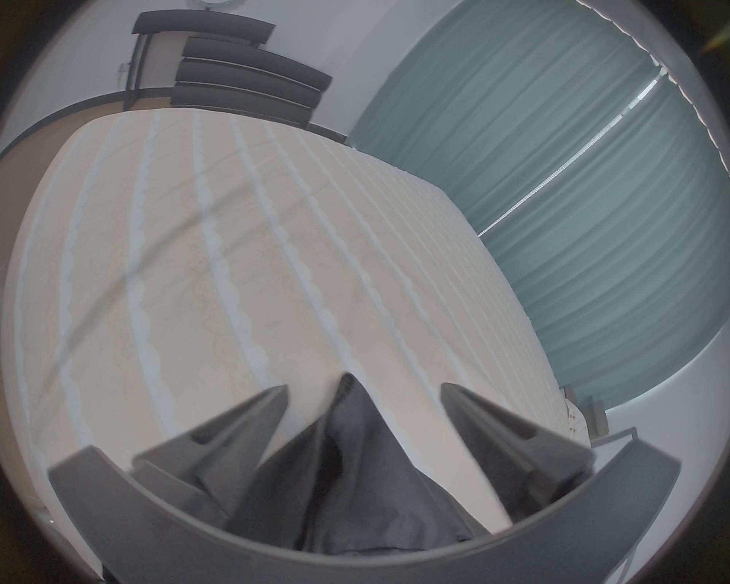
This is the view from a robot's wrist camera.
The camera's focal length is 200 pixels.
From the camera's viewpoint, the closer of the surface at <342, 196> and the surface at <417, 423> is the surface at <417, 423>.
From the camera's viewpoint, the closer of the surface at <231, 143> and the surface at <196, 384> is the surface at <196, 384>.
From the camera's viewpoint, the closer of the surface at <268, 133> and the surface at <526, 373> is the surface at <268, 133>.
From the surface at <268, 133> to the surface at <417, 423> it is 55.2cm.
